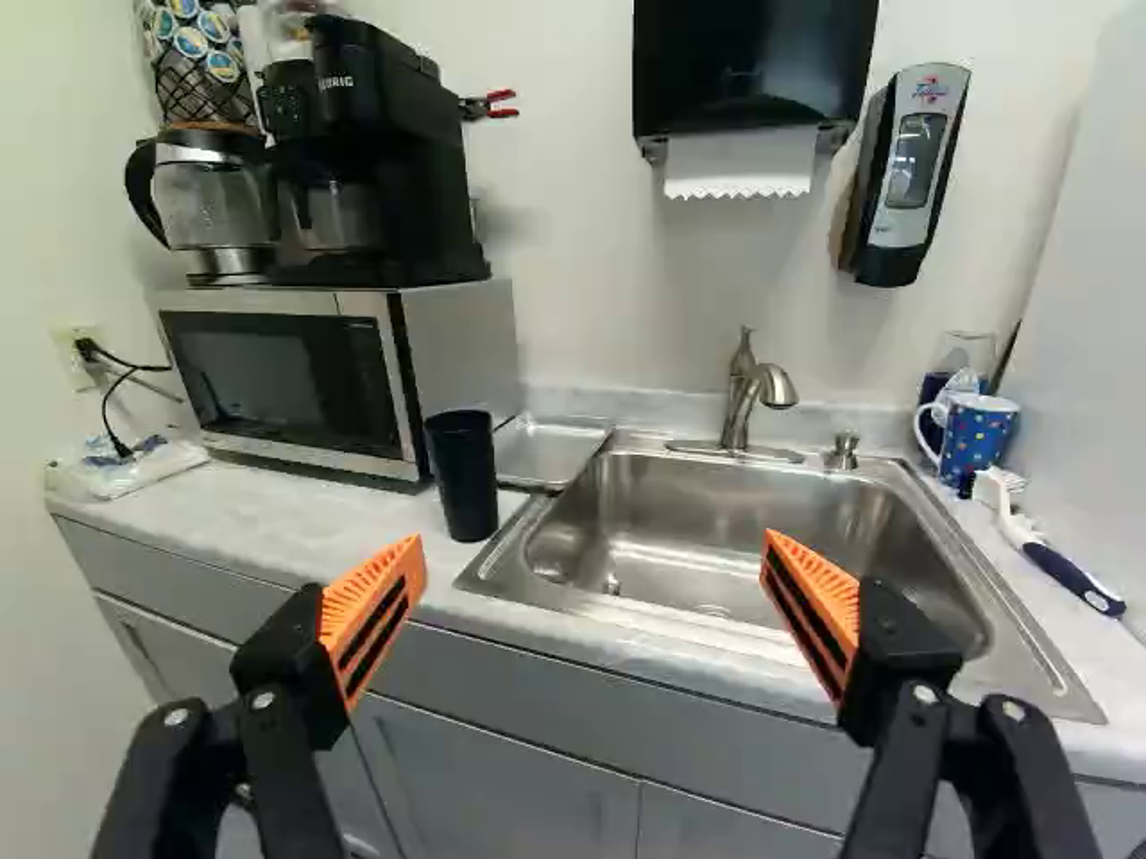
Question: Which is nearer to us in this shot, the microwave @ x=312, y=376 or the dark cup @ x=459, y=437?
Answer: The dark cup

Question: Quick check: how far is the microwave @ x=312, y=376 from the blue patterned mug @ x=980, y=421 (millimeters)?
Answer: 1033 millimeters

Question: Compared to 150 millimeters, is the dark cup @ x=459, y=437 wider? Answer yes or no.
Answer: No

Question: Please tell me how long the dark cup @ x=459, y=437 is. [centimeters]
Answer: 18.0 centimeters

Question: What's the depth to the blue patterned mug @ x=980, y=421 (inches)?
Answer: 25.3 inches

